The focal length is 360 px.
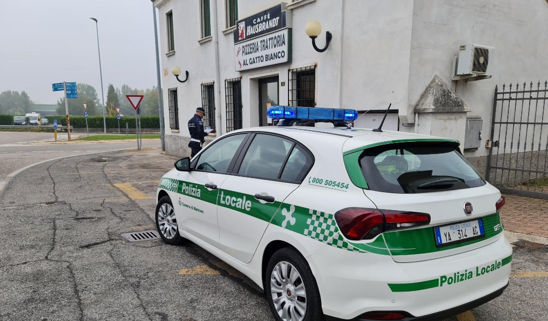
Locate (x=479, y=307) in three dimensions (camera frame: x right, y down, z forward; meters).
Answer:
(1.76, 1.26, 3.11)

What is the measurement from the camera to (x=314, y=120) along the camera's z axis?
13.9 ft

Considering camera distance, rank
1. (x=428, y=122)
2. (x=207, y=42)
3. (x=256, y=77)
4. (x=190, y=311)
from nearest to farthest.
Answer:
(x=190, y=311), (x=428, y=122), (x=256, y=77), (x=207, y=42)

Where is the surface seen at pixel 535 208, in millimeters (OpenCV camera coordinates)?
(4493, 822, 6254)

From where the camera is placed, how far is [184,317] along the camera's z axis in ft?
9.65

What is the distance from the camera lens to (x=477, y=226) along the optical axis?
2504 mm

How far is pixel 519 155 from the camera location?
806 cm

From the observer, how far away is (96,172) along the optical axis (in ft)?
35.7

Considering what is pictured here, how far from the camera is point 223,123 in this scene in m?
12.2

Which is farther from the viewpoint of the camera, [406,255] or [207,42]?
[207,42]

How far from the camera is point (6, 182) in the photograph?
8.88 m

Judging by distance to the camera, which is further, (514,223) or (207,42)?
(207,42)

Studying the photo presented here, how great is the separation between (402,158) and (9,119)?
222ft

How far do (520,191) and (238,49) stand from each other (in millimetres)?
7857

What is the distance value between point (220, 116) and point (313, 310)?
33.9ft

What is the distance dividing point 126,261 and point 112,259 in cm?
19

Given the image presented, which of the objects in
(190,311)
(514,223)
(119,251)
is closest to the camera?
(190,311)

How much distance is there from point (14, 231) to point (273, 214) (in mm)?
4308

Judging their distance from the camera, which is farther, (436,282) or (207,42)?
(207,42)

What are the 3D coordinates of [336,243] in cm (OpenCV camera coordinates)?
(39, 51, 226)

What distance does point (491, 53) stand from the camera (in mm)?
6812

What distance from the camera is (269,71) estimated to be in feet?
31.9

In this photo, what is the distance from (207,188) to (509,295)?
2.97 m
